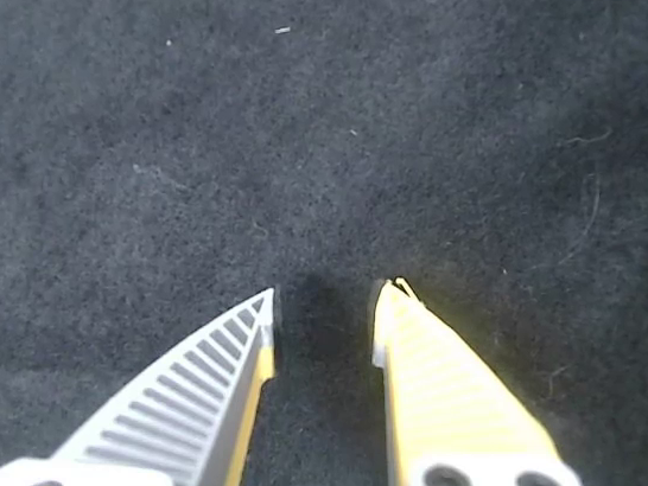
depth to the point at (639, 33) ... 0.12 meters
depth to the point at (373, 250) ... 0.12 meters
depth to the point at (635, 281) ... 0.13 meters
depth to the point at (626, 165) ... 0.12 meters
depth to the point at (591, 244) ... 0.13 meters
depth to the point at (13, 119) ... 0.13 meters
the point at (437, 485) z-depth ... 0.07 meters
